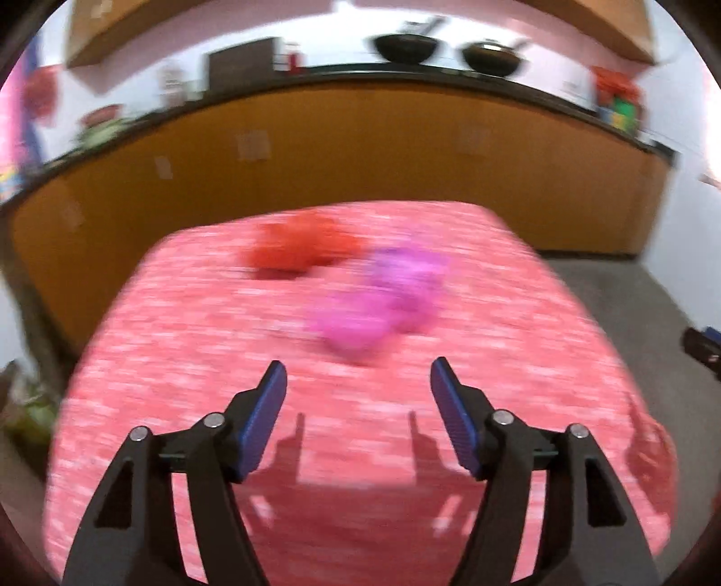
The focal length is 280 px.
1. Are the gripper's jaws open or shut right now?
Open
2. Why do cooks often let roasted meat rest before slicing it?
Resting helps the meat hold on to more of its juices when it's cut.
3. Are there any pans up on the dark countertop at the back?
Yes, there are
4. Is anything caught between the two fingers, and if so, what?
Nothing
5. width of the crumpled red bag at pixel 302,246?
roughly 0.058 m
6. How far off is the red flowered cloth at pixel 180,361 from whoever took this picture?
roughly 0.197 m
